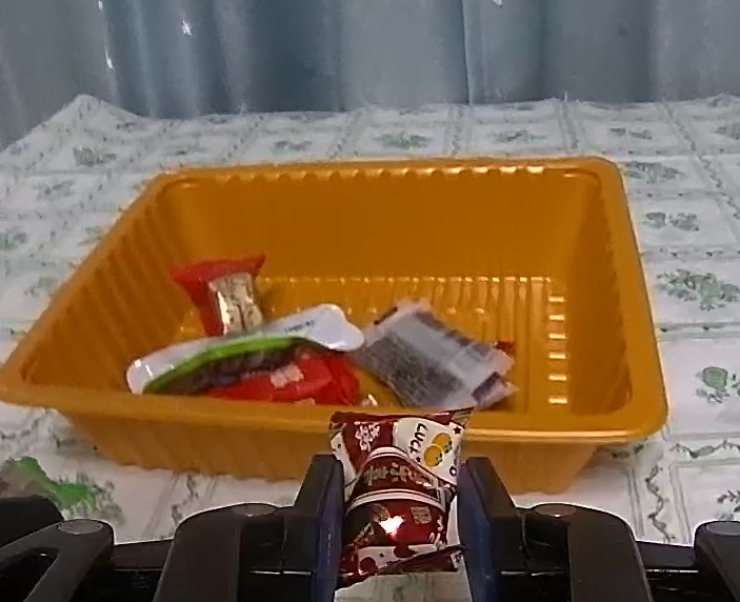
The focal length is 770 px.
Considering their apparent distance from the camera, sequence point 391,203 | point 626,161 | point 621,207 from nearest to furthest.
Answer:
point 621,207, point 391,203, point 626,161

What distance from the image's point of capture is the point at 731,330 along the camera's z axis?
390 millimetres

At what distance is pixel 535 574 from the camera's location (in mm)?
91

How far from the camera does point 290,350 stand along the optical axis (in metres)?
0.380

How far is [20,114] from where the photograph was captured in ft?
2.894

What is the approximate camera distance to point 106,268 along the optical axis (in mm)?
399

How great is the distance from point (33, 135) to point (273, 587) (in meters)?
0.788

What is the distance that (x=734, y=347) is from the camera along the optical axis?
0.379 meters

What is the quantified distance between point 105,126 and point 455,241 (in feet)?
1.630

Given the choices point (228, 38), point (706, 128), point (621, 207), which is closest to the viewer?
point (621, 207)

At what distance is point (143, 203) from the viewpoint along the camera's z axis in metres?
0.446

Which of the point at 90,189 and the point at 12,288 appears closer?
the point at 12,288

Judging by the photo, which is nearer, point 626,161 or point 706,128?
point 626,161

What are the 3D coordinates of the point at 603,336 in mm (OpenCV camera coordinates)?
(102, 16, 336)

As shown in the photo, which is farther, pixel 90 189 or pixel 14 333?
pixel 90 189

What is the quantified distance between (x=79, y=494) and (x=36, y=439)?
0.183 feet

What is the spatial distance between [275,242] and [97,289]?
123 mm

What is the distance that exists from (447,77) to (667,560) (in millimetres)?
728

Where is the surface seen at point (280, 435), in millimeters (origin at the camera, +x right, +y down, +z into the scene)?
(-35, 53, 307)

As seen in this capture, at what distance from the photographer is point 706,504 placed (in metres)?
0.299

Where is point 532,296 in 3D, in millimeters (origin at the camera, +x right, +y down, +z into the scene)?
(91, -3, 437)

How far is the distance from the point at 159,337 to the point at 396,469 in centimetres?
31.3

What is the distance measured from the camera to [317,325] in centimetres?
38.7
